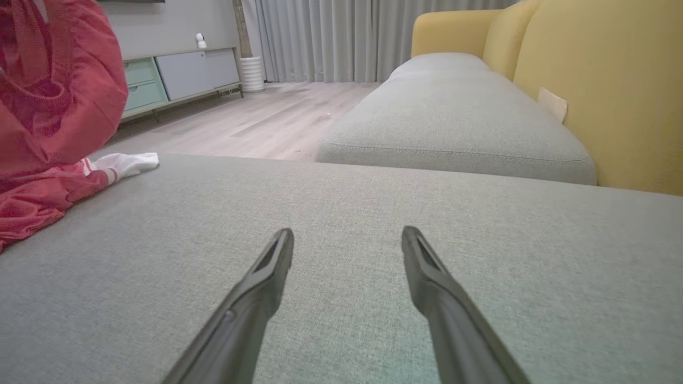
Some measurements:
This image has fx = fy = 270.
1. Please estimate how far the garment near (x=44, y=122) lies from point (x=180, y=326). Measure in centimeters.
Straight line: 30.9 cm.
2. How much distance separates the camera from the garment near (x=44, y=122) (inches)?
The depth is 11.3 in.
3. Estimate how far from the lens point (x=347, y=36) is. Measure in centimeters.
350.7 cm, roughly.
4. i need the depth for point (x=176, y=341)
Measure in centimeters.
About 14.8 cm from the camera.
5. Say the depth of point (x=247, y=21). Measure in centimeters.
That's 352.9 cm.
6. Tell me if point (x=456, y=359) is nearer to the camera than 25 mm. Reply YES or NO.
NO.
